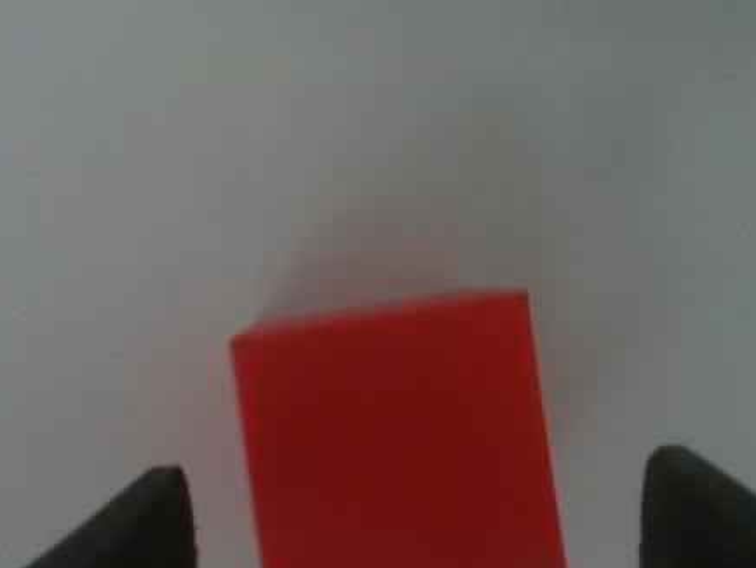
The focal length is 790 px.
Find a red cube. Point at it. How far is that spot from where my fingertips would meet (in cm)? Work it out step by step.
Where the fingertips would meet: pixel (435, 507), depth ≈ 11.9 cm
Red cube: pixel (401, 455), depth ≈ 14.0 cm
Forward = object depth - fingertip depth = 14.0 - 11.9 = 2.1 cm
Right of the fingertips ≈ -0.5 cm
Down from the fingertips ≈ -0.4 cm
Straight-line distance = sqrt(forward^2 + right^2 + down^2) = sqrt(2.1^2 + (-0.5)^2 + (-0.4)^2) = 2.2 cm
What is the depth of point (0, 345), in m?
0.171
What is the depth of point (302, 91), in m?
0.177
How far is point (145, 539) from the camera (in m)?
0.095
